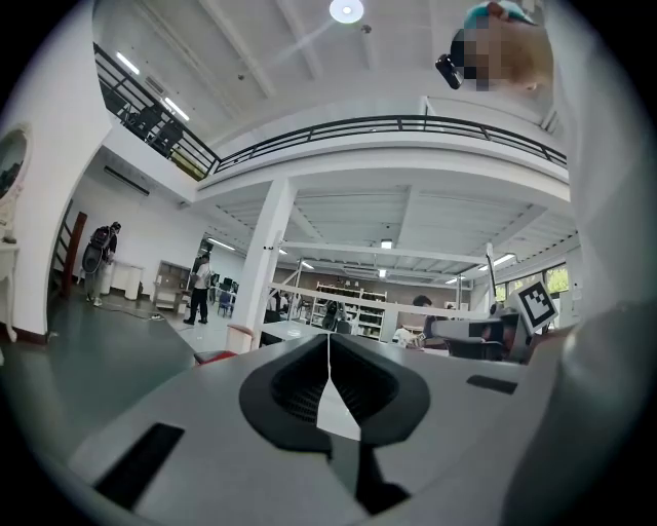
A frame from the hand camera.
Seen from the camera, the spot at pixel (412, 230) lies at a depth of 2.81 metres.
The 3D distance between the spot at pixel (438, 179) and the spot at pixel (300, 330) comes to 2.09 metres.
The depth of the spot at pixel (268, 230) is 1.50 metres.
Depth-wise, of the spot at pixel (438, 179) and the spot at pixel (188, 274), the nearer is the spot at pixel (438, 179).
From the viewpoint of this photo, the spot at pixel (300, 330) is 1.53 metres away.
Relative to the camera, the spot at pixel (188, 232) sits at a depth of 3.26 metres.
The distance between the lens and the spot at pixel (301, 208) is 2.79 metres.
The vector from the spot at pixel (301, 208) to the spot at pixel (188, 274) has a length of 3.69 metres.
